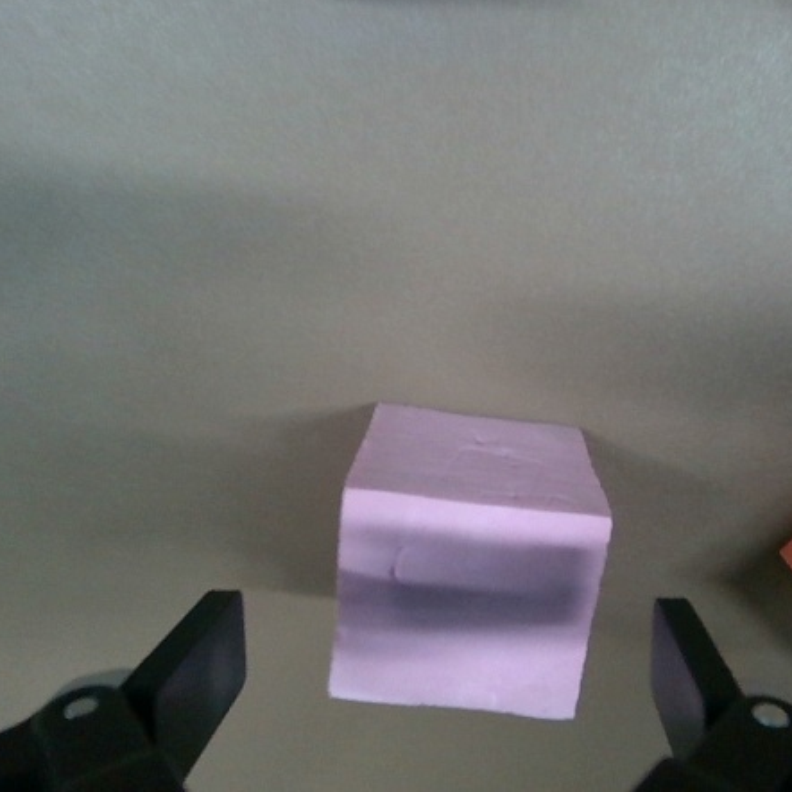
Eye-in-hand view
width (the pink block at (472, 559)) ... 0.061m.
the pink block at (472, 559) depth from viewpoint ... 0.159m.
